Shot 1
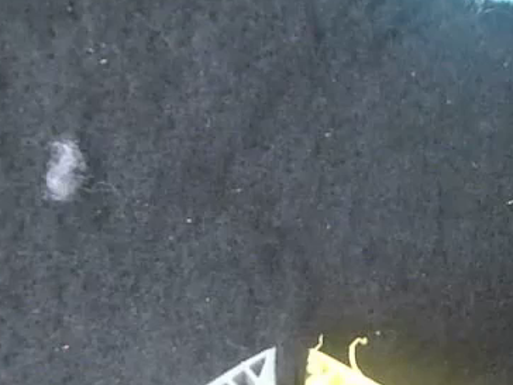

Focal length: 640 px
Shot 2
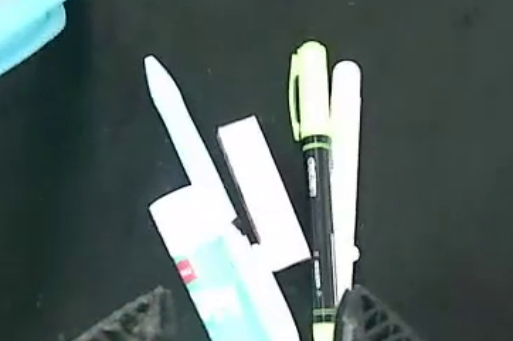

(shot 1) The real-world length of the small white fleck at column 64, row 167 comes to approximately 15 millimetres.
